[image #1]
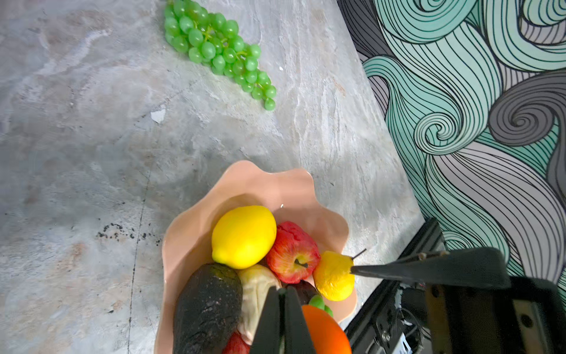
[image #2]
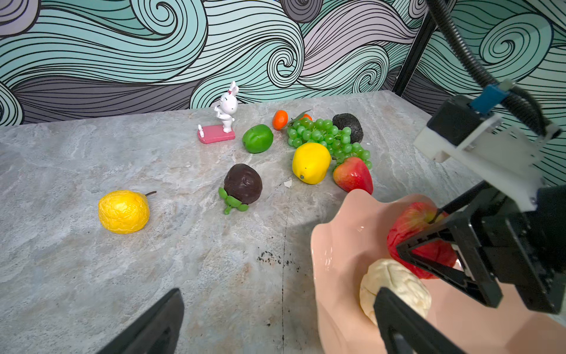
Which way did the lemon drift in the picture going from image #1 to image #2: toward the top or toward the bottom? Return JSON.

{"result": "toward the top"}

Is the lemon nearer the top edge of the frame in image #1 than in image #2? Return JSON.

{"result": "no"}

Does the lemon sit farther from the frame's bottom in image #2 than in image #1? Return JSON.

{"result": "yes"}

